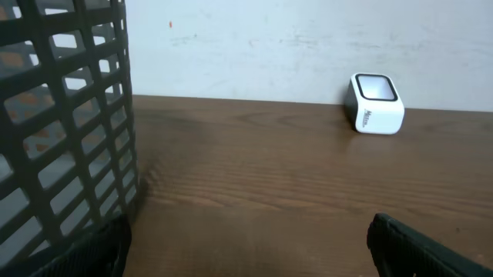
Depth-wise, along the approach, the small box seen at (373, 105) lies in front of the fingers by 36.3 centimeters.
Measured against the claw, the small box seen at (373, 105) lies right.
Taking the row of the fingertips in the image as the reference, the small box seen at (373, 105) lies above it.
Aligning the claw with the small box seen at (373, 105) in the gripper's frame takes 22.7 centimeters right and 7.1 centimeters down.
